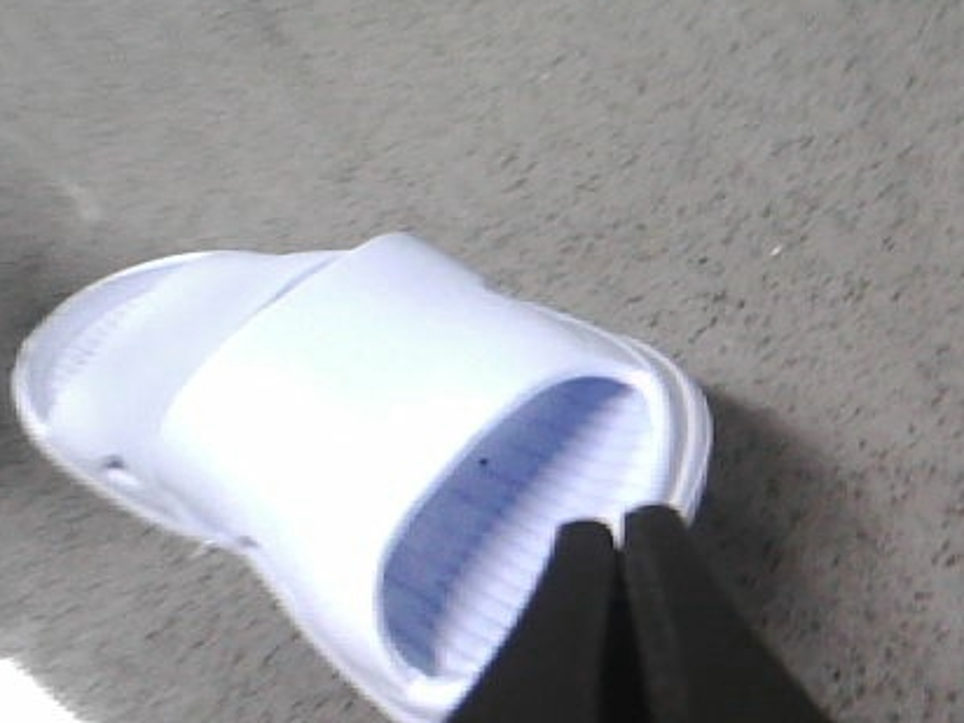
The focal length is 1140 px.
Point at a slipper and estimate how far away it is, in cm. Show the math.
Pixel: (366, 422)
Opposite edges: (255, 564), (476, 274)
Size in pixels = sqrt((476 - 255)^2 + (564 - 274)^2) = 365 px
Real size: about 8.8 cm
Depth = focal length * real size / size in pixels = 1140 * 8.8 / 365 = 27.5 cm
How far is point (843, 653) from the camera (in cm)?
27.3
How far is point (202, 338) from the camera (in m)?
0.35
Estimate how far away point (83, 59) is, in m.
0.66
